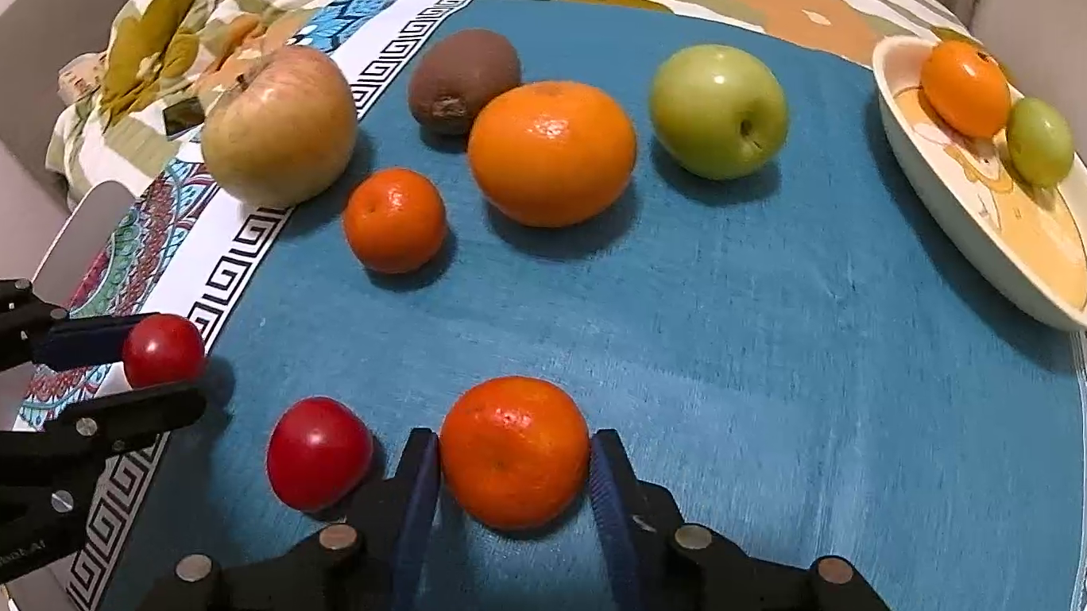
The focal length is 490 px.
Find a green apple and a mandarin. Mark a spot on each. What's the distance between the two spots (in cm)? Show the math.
Green apple: at (718, 107), depth ≈ 14.5 cm
Mandarin: at (551, 153), depth ≈ 14.4 cm
Offset in the image plane ≈ 6.3 cm
Depth offset = 14.5 - 14.4 = 0.1 cm
Straight-line distance = sqrt(offset in the image plane^2 + depth offset^2) = sqrt(6.3^2 + 0.1^2) = 6.3 cm
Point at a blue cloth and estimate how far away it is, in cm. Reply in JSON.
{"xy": [794, 354], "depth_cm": 14.1}
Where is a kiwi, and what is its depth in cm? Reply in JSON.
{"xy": [471, 67], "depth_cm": 18.3}
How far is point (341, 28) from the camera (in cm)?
29.2
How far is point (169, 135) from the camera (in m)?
0.600
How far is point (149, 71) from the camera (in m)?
0.661
